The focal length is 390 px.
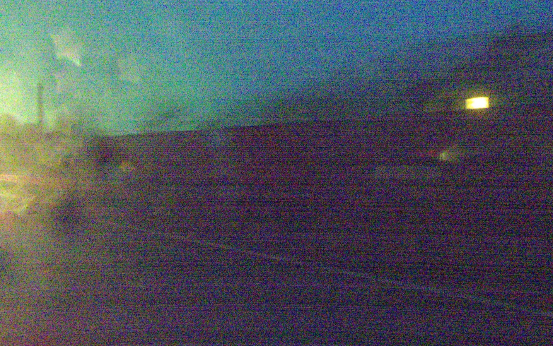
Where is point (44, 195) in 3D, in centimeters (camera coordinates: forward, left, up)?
(1364, 855, -82)

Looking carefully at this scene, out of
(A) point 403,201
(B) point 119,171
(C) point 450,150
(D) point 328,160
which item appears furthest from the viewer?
(B) point 119,171

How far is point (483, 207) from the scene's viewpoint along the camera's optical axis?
613 centimetres

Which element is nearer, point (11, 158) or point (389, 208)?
point (389, 208)

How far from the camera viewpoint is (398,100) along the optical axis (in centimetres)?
3689

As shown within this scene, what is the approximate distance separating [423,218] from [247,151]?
442cm

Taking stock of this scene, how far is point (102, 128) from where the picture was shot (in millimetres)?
13364

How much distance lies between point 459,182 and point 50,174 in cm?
1389

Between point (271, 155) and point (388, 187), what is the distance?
2657 mm

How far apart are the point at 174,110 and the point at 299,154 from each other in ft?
14.0

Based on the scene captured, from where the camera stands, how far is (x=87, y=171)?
42.2 ft

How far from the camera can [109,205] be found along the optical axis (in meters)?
11.0

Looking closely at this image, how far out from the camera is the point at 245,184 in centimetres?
898

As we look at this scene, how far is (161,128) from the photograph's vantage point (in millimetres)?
10630

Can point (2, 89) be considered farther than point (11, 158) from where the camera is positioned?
No

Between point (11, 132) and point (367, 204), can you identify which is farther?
point (11, 132)

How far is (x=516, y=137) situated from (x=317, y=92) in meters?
35.1

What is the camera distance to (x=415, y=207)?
562cm

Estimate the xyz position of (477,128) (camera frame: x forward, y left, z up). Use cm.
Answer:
(613, -304, 66)

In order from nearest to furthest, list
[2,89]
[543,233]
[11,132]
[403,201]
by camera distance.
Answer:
[2,89] < [543,233] < [403,201] < [11,132]

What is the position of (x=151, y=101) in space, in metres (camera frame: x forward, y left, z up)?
(10.89, 3.64, 2.02)

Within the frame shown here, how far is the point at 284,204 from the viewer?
281 inches

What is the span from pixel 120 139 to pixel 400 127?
9051 mm
